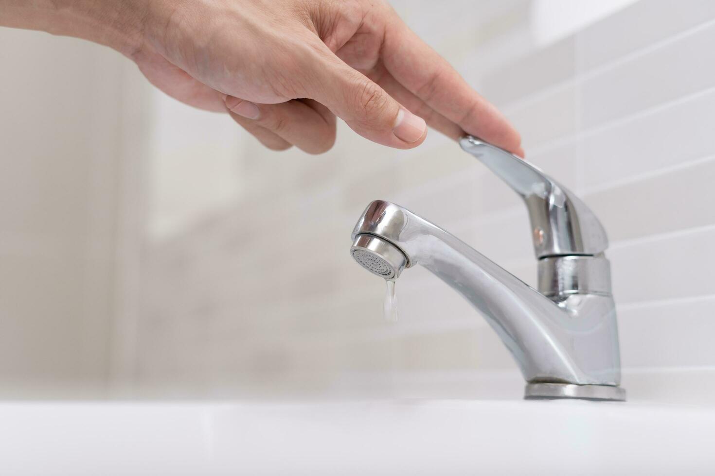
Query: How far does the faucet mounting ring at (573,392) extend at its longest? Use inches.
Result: About 2 in.
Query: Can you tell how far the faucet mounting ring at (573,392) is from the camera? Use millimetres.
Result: Close to 527 mm.
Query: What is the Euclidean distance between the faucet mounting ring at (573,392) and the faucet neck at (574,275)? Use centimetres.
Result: Estimated: 6 cm.
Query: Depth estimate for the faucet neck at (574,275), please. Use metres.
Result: 0.54 m from the camera.
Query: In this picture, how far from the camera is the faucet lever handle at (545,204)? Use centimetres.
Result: It's roughly 55 cm from the lens.
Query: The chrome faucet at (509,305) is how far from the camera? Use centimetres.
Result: Roughly 53 cm from the viewpoint.
